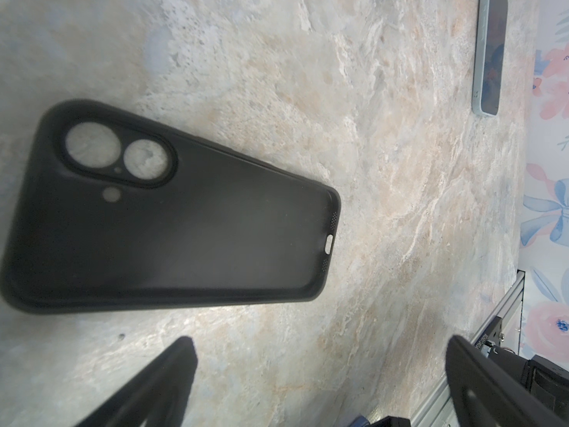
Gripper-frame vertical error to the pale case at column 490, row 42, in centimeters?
up: 10.8 centimeters
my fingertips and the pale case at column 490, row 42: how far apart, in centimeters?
40.2 centimeters
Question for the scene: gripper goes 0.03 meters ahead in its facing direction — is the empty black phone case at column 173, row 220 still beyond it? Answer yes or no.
yes
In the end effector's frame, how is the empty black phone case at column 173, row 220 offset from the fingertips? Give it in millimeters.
left: 68 millimeters, up: 25 millimeters and forward: 45 millimeters
